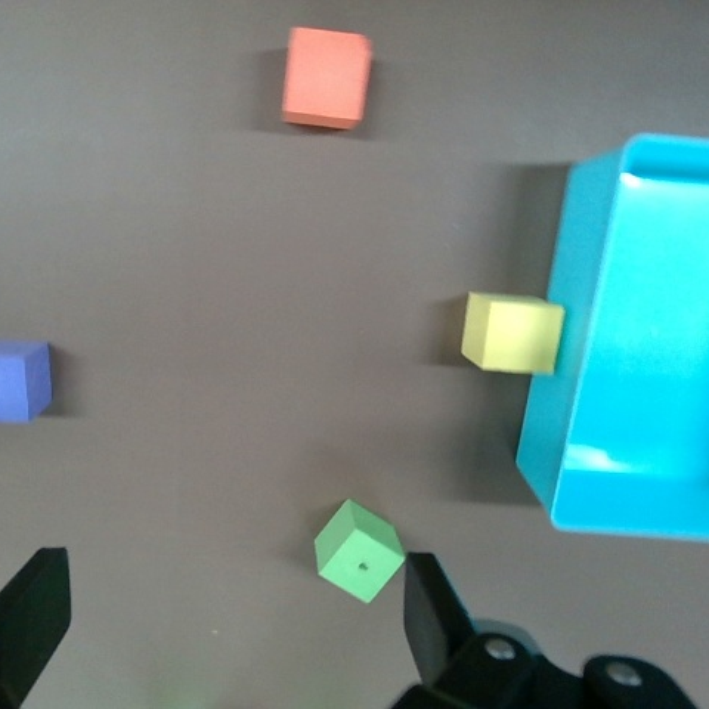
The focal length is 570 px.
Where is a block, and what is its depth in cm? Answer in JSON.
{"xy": [327, 62], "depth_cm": 43.7}
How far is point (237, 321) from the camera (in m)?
0.55
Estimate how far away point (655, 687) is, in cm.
9.2
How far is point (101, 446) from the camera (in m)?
0.58
